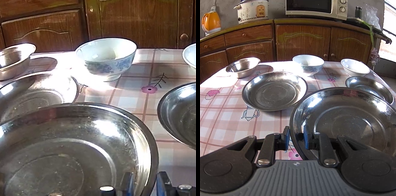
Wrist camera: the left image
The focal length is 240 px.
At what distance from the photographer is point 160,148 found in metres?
0.32

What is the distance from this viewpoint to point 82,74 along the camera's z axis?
0.56 metres

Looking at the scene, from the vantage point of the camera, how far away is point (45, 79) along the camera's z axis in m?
0.52

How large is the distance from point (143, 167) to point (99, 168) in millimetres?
47

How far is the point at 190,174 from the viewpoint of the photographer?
0.888 feet

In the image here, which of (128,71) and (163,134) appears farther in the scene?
(128,71)

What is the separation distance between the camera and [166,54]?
0.59 metres

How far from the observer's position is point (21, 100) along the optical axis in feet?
1.65

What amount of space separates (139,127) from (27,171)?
10.9 cm

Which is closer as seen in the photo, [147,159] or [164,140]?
[147,159]

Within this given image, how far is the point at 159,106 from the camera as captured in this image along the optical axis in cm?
36.7

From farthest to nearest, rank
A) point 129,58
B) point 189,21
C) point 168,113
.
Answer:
point 189,21, point 129,58, point 168,113

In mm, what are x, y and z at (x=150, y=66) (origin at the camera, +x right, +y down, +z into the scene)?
(122, -77, 552)

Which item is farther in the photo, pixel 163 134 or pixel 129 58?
pixel 129 58

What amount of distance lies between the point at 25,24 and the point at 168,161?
82.8cm

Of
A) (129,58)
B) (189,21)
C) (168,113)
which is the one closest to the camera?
(168,113)

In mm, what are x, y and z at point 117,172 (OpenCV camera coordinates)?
(14, 59, 181)

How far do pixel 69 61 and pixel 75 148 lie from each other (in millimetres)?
446

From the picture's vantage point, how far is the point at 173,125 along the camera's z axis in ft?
1.14

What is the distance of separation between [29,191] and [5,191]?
0.03 metres

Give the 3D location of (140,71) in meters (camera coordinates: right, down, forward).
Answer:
(0.095, -0.060, 0.535)

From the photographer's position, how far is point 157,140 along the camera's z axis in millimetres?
337

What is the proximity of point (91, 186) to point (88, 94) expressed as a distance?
31.2 centimetres
